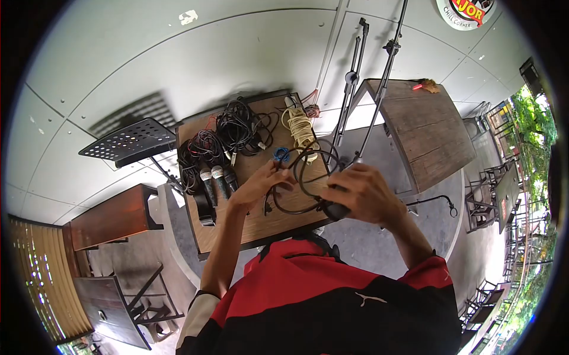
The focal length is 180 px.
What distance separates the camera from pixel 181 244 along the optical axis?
4.164 ft

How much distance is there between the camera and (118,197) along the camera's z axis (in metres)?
1.05

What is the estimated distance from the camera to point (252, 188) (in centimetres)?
34.5

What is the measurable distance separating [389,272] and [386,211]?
1.68 metres

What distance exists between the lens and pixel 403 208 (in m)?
0.26

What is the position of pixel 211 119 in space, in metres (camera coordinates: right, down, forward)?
(-0.316, -0.283, 0.712)

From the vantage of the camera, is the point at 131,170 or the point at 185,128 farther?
the point at 131,170

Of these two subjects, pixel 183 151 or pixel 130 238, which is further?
pixel 130 238

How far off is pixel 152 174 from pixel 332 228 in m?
1.60

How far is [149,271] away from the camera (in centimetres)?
135.3

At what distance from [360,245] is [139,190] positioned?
187.9 centimetres

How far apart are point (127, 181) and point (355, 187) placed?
165.6 centimetres

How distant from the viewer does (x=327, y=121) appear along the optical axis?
133.6cm

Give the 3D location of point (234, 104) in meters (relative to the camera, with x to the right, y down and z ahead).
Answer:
(-0.215, -0.348, 0.714)

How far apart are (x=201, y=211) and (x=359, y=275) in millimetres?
594

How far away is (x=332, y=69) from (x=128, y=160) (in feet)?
3.88

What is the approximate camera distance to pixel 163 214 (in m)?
1.32

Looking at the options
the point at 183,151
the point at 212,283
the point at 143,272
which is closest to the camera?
the point at 212,283

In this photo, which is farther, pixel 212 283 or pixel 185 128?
pixel 185 128

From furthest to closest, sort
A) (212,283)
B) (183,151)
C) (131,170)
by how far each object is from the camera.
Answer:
(131,170) → (183,151) → (212,283)

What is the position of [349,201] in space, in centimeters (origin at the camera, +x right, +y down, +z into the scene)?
(9.2, 2.4, 24.8)

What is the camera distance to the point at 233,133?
699mm

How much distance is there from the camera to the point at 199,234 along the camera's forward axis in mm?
652
